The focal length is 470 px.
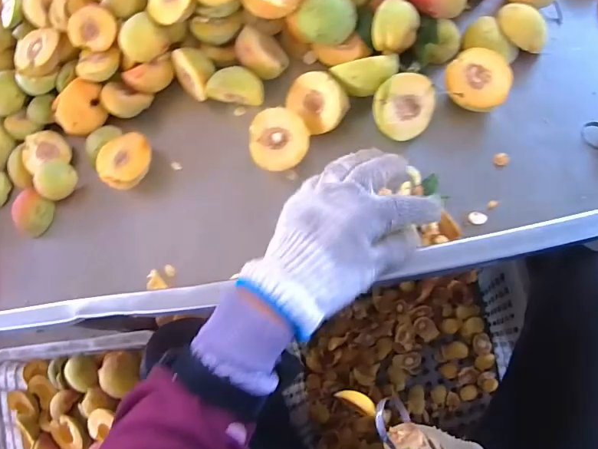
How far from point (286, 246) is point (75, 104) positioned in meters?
0.334

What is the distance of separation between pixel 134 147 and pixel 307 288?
0.282 metres

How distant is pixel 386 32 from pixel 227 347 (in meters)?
0.323

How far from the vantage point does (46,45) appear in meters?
0.496

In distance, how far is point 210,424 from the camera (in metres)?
0.275

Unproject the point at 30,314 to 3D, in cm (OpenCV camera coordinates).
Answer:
(-27.7, 9.6, 42.6)

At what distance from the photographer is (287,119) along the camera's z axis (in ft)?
1.466

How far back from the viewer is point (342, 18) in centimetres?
43.0

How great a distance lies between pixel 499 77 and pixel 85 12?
454mm

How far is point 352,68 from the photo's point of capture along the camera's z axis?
1.408 feet

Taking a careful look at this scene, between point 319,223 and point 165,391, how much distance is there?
0.153 m

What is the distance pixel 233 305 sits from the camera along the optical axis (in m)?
0.315

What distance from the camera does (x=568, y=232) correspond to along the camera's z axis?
344mm

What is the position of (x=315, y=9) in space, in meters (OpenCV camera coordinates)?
(0.017, -0.209, 0.426)

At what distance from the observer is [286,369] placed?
368 mm

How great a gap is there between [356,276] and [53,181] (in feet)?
1.273

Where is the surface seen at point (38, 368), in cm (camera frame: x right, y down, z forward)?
(-42.3, 23.9, 66.1)

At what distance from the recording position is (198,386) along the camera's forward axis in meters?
0.284
